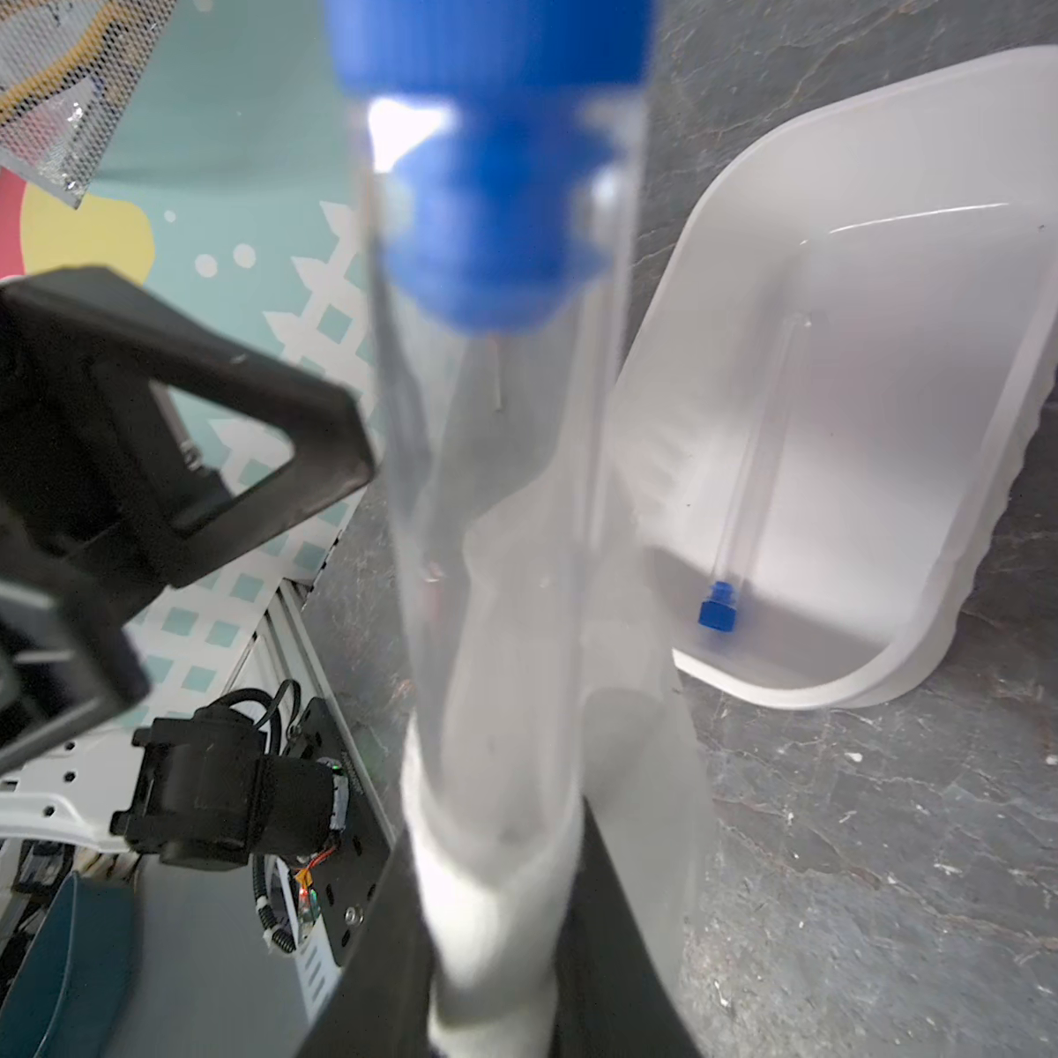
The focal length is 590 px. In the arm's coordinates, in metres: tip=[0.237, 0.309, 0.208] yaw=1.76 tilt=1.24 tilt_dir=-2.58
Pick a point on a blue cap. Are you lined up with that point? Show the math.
Blue cap: at (721, 604)
Going straight down, the gripper lands at: (895, 916)
Offset right in the picture ~ -0.029 m
Offset up in the picture ~ 0.118 m
Picture right, in the arm's axes = (cos(yaw), sin(yaw)) = (cos(1.76), sin(1.76)) = (-0.188, 0.982)
Picture up, in the arm's axes = (-sin(yaw), cos(yaw)) = (-0.982, -0.188)
Move = offset right * picture right + offset up * picture up = -0.029 * (-0.188, 0.982) + 0.118 * (-0.982, -0.188) = (-0.110, -0.051) m
New position = tip + move = (0.237, 0.309) + (-0.110, -0.051) = (0.127, 0.258) m
Length of the move = sqrt((-0.110)**2 + (-0.051)**2) = 0.121 m
Lined up (within 0.02 m)? 0.121 >= 0.02, so no
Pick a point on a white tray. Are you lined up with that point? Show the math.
White tray: at (909, 218)
Going straight down, the gripper lands at: (895, 916)
Offset right in the picture ~ 0.104 m
Offset up in the picture ~ 0.263 m
Picture right, in the arm's axes = (cos(yaw), sin(yaw)) = (cos(1.76), sin(1.76)) = (-0.188, 0.982)
Picture up, in the arm's axes = (-sin(yaw), cos(yaw)) = (-0.982, -0.188)
Move = offset right * picture right + offset up * picture up = 0.104 * (-0.188, 0.982) + 0.263 * (-0.982, -0.188) = (-0.278, 0.053) m
New position = tip + move = (0.237, 0.309) + (-0.278, 0.053) = (-0.041, 0.362) m
Length of the move = sqrt((-0.278)**2 + 0.053**2) = 0.283 m
Lined up (within 0.02 m)? 0.283 >= 0.02, so no
